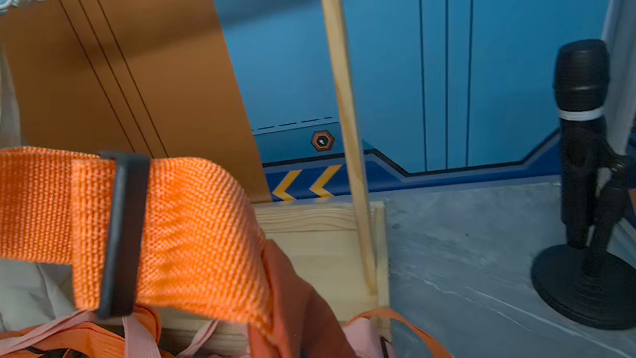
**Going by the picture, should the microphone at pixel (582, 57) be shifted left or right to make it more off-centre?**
right

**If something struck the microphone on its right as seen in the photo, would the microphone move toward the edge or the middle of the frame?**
the middle

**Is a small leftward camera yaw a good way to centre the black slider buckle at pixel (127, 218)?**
yes

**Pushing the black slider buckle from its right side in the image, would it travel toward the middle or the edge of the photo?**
the edge

